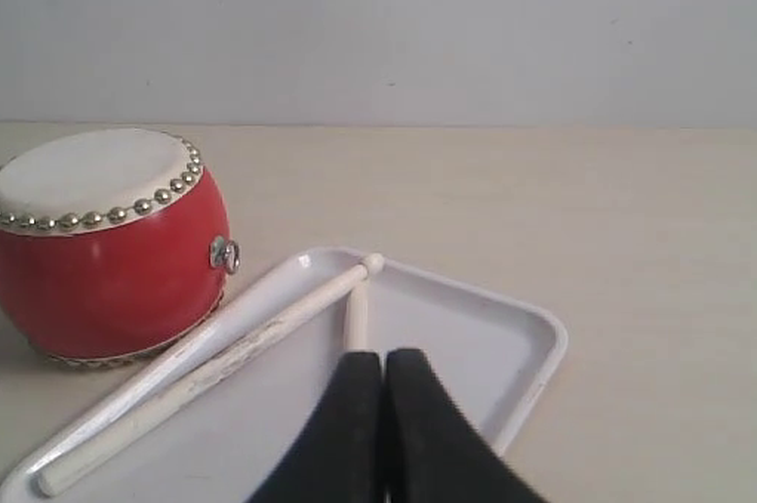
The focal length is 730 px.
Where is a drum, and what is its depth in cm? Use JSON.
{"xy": [98, 267], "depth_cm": 37.7}
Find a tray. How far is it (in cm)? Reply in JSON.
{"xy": [491, 336], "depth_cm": 42.4}
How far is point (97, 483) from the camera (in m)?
0.342
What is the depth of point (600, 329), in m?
0.428
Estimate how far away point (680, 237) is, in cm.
51.2
